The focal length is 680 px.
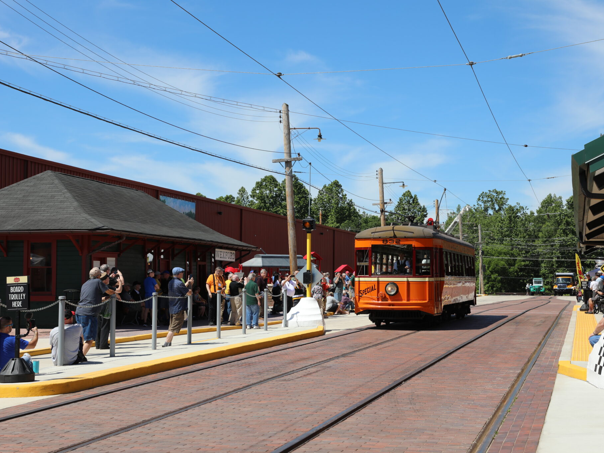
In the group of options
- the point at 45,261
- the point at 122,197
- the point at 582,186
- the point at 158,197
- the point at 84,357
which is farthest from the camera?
the point at 158,197

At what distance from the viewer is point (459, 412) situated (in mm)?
8045

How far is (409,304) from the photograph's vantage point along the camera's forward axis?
20186 mm

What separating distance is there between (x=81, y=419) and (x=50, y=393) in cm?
197

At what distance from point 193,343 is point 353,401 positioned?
760cm

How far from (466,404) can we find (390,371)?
311 cm

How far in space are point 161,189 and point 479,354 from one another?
21822 millimetres

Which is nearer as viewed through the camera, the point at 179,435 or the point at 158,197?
the point at 179,435

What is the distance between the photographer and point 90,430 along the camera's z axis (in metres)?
7.14

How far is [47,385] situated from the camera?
949 centimetres

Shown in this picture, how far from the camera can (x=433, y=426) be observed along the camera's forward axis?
7.26 meters

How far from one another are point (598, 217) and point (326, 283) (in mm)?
17874

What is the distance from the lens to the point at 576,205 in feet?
40.1

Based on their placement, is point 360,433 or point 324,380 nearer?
point 360,433

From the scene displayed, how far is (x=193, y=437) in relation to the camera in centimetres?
681

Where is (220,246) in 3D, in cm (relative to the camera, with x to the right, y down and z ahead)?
(-325, 81, 2728)

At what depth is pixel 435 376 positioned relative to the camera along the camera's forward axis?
1101 centimetres

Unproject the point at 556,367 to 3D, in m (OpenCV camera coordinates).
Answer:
(4.47, 2.48, 11.98)

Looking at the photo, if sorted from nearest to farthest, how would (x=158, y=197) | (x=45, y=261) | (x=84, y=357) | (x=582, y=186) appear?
(x=582, y=186) < (x=84, y=357) < (x=45, y=261) < (x=158, y=197)

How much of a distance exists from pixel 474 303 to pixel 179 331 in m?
17.5

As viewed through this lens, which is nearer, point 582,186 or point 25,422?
point 25,422

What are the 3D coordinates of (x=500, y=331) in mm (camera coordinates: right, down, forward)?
(5906, 3119, 20297)

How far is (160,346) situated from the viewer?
49.4 ft
